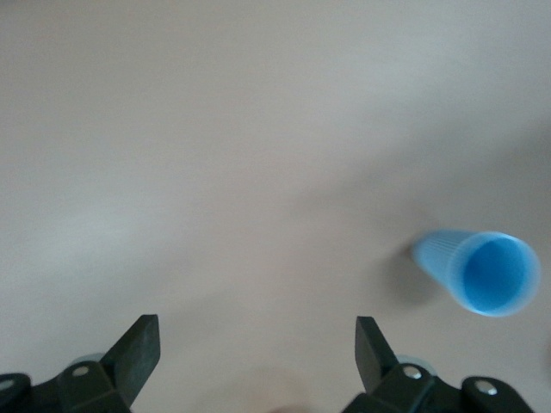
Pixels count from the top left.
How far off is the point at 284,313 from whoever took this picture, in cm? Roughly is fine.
42 cm
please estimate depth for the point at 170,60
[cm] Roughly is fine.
38 cm
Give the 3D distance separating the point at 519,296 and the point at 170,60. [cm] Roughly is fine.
45 cm
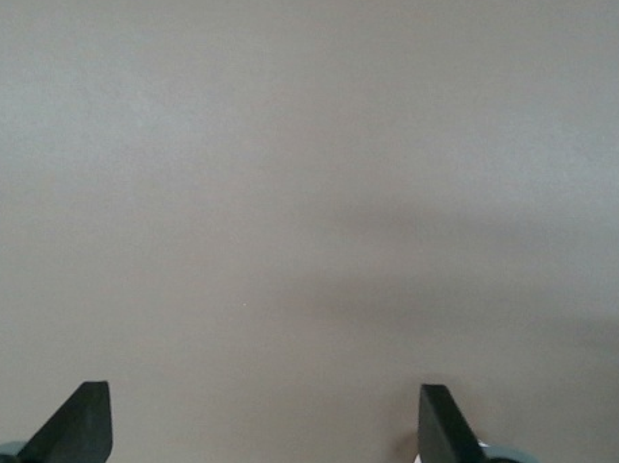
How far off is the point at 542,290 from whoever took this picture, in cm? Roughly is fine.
61 cm
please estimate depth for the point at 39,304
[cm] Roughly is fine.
57 cm
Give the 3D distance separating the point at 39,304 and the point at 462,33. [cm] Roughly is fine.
55 cm
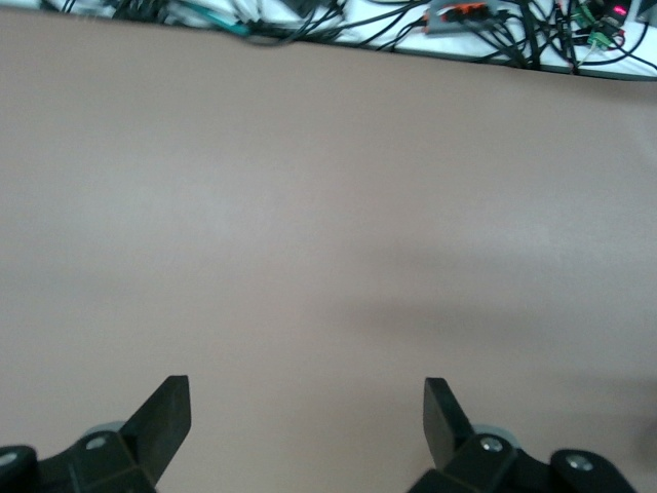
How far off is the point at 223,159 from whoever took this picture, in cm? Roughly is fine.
55 cm
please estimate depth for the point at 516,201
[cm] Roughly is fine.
56 cm
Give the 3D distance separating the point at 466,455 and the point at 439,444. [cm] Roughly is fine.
3 cm
